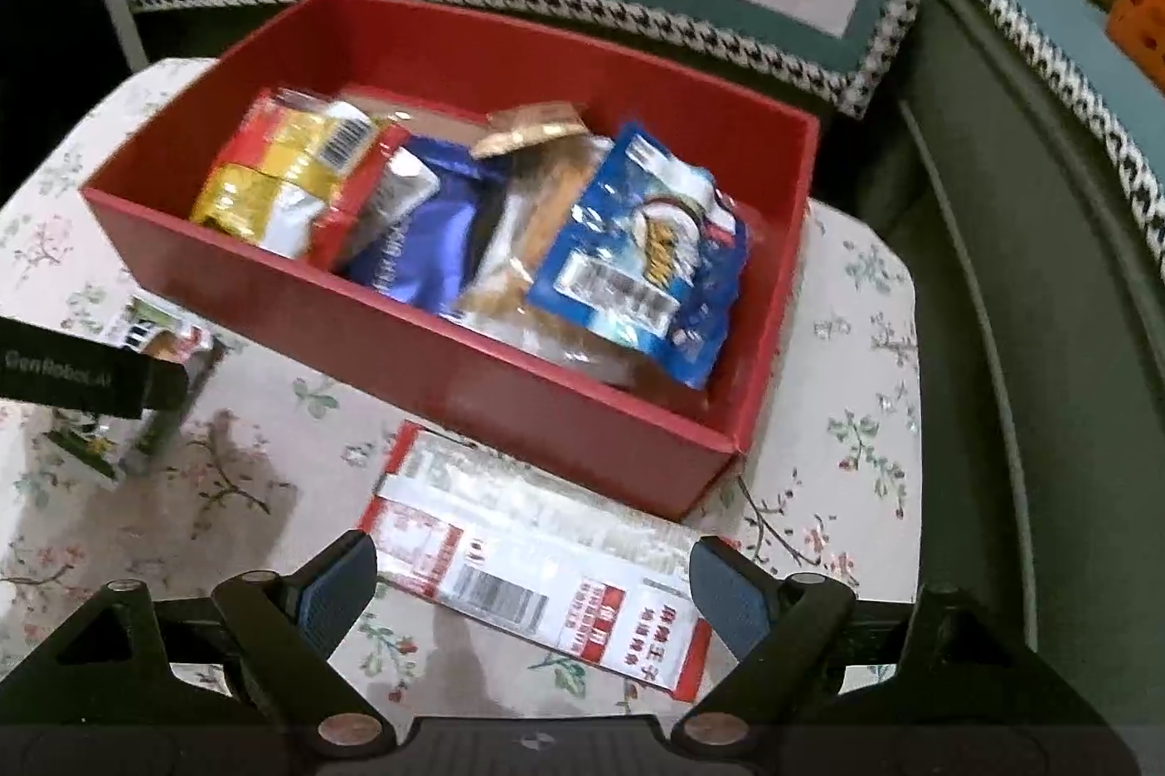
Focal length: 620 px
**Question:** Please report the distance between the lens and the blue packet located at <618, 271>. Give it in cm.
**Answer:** Looks like 20.4 cm.

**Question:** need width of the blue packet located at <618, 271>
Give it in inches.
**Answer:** Looks like 2.7 in.

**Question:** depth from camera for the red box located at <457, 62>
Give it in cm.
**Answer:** Close to 29.6 cm.

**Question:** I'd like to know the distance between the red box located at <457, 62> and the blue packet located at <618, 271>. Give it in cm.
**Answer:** My estimate is 18.2 cm.

